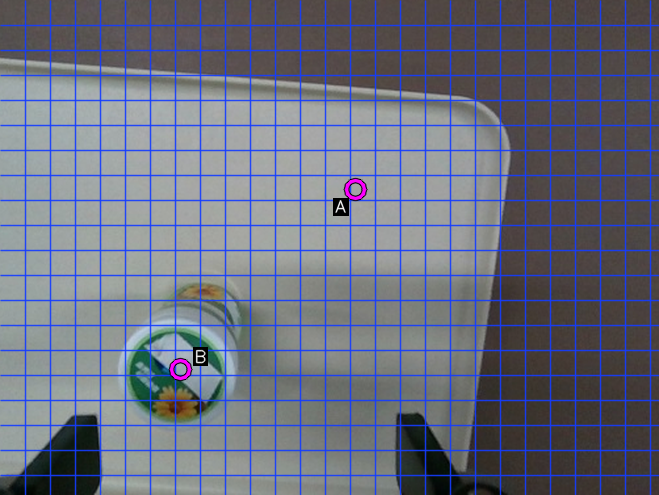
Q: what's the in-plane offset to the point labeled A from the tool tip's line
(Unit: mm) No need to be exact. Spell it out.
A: right fifty-three millimetres; up sixty-six millimetres
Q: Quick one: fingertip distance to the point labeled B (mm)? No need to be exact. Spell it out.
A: seventy-nine millimetres
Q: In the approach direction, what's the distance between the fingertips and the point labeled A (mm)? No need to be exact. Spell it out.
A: one hundred fifty-seven millimetres
